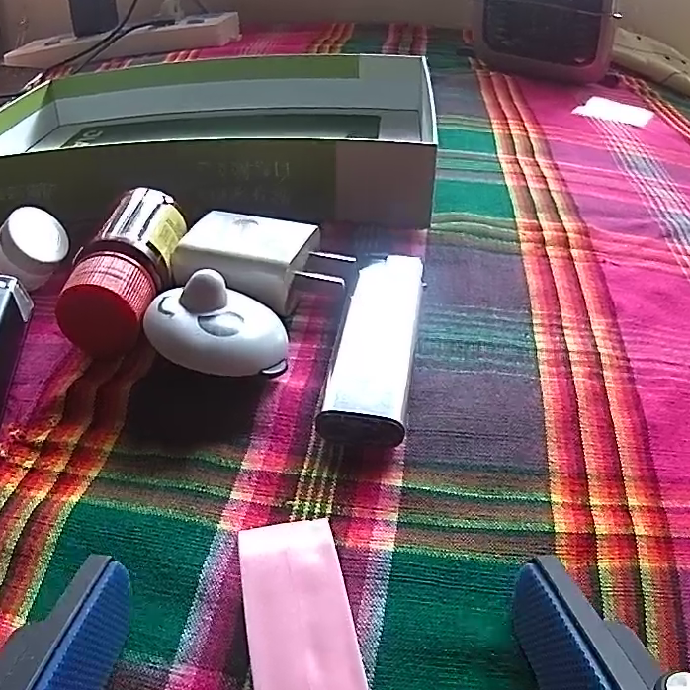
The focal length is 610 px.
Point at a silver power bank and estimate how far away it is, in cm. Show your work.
Location: (370, 357)
Edges: (337, 345), (414, 354)
Apparent span = sqrt((414 - 337)^2 + (354 - 345)^2) = 78 px
Physical span ≈ 2.1 cm
Distance from the camera = focal length * physical span / apparent span = 610 * 2.1 / 78 = 16.4 cm
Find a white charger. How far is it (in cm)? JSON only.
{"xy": [246, 253], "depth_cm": 18.6}
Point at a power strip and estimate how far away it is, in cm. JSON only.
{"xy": [129, 43], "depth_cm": 51.7}
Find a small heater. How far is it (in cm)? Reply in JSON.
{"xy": [548, 1], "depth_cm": 37.3}
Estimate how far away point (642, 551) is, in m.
0.13
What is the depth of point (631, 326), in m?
0.19
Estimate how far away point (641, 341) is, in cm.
18.0
